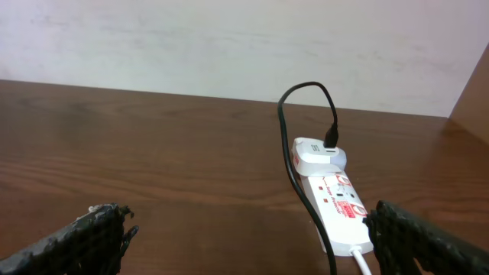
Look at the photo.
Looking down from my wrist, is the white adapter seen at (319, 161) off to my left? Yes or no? no
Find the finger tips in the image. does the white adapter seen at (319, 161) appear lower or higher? higher
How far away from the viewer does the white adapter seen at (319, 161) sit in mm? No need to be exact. 340
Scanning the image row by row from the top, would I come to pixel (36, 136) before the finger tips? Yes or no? yes
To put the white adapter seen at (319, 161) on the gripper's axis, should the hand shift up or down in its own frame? down
